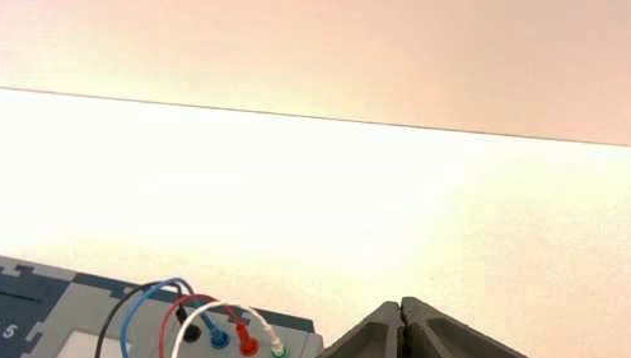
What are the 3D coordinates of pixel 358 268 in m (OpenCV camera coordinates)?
(0.040, 0.082, 0.488)

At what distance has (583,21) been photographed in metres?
0.501

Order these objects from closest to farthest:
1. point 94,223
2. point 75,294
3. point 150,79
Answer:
point 75,294 < point 94,223 < point 150,79

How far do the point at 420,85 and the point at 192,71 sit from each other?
0.261 m

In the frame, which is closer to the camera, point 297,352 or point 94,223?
point 297,352

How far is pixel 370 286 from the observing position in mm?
474

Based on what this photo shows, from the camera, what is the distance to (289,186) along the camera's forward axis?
566 mm

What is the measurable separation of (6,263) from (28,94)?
0.322 metres

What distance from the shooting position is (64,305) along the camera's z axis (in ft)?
1.399

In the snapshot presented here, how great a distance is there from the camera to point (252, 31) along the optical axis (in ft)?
1.947

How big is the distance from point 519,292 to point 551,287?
30 mm

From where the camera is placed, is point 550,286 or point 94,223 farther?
point 94,223

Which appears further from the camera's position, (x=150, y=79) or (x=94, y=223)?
(x=150, y=79)

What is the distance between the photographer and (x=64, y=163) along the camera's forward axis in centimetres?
61.7

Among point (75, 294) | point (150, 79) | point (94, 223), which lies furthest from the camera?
point (150, 79)

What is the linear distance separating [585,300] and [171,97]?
515 millimetres

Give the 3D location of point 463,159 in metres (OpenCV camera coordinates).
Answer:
(0.161, -0.020, 0.578)

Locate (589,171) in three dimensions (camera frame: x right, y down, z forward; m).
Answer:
(0.293, -0.008, 0.554)

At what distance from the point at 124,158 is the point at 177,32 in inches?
5.87

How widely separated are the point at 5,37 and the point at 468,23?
53.0 centimetres

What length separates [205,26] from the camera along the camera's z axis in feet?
1.983

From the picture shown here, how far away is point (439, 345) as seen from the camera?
10.0 centimetres

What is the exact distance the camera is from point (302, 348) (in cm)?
37.8
